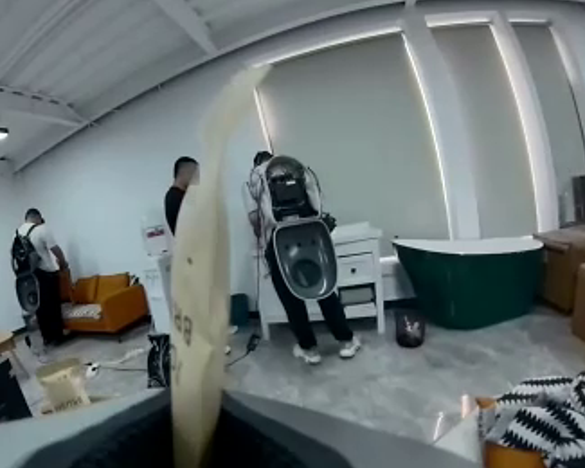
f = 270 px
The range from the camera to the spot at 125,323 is 252.7 cm.
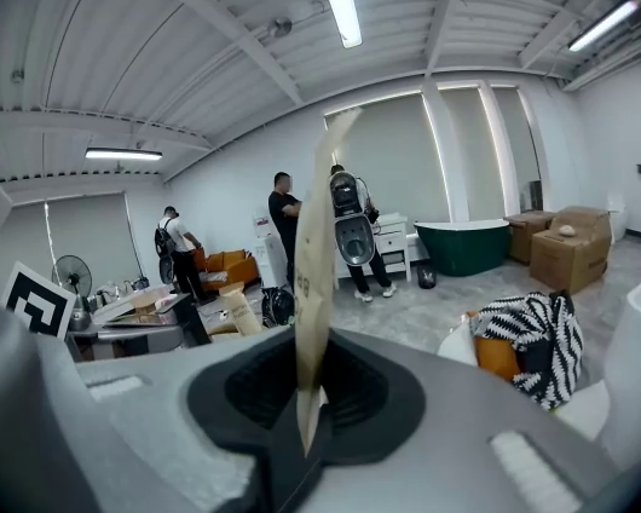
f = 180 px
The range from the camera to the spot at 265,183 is 291.2 cm.
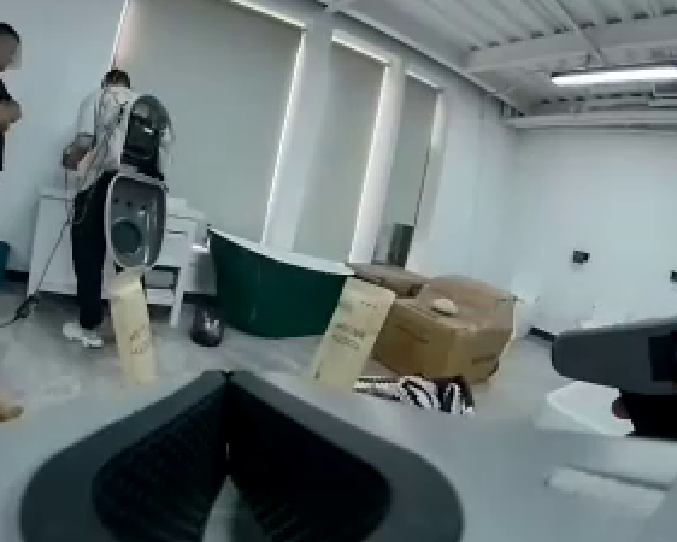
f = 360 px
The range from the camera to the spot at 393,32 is 309.0 cm.
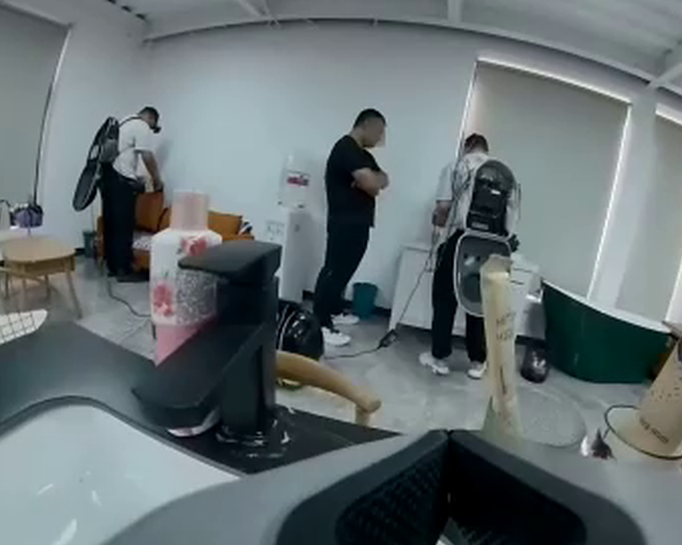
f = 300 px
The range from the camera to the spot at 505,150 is 239.5 cm.
